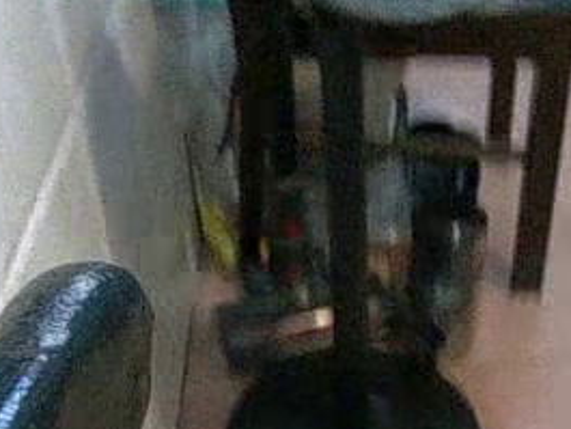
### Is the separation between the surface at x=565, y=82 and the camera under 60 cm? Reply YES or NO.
NO.

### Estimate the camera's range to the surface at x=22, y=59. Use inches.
20 in.

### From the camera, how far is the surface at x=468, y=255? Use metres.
0.95 m.

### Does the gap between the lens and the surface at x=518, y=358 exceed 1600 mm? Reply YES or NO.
NO.

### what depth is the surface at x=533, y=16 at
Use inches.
35 in.

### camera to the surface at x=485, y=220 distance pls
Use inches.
37 in.

